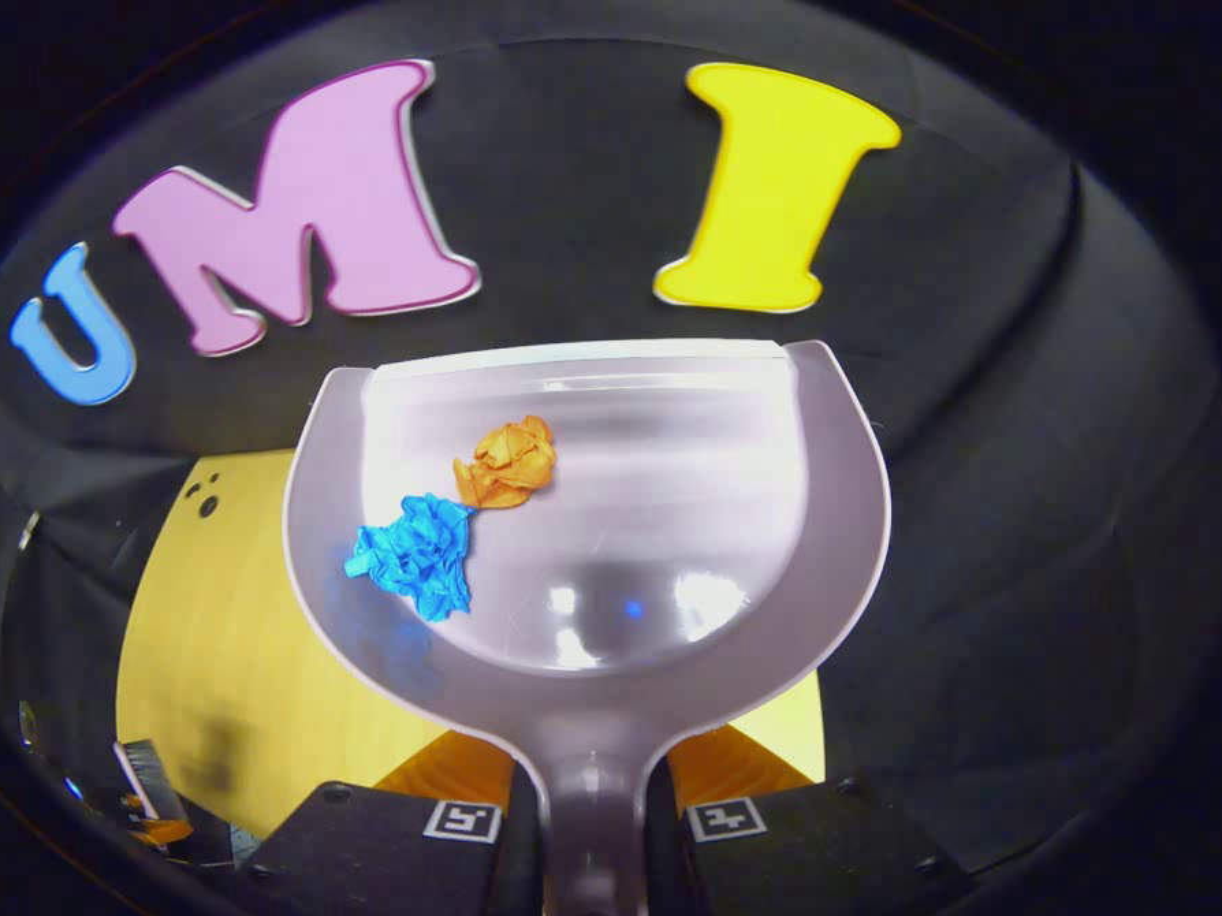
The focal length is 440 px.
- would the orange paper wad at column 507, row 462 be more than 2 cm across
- Yes.
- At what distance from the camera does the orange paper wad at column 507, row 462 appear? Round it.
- 15 cm from the camera.
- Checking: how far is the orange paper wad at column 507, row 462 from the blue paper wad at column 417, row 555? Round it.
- Around 5 cm, point to point.
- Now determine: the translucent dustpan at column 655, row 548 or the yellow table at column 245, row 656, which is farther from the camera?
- Probably the yellow table.
